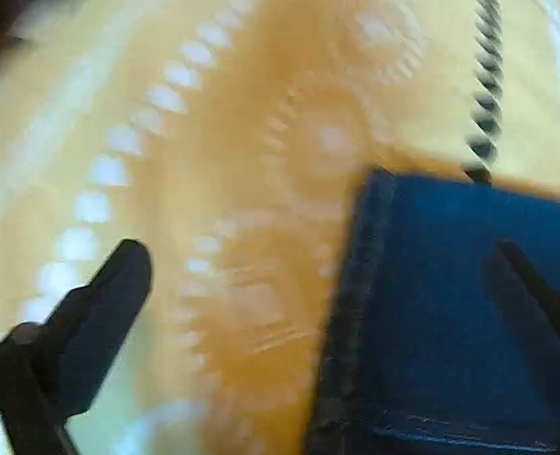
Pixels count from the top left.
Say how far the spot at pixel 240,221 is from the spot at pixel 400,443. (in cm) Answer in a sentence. The distance separating the spot at pixel 240,221 and the spot at pixel 400,443 is roughly 14.2 cm.
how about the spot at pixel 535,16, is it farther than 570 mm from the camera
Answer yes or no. no
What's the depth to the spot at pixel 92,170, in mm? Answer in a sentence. The distance between the lens and the spot at pixel 92,170 is 218 mm.
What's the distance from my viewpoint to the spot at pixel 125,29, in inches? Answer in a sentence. In camera coordinates, the spot at pixel 125,29 has a depth of 10.3 in.
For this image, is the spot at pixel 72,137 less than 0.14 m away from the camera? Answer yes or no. no
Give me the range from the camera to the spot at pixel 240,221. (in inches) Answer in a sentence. Along the camera's viewing axis, the spot at pixel 240,221 is 8.7 in out.
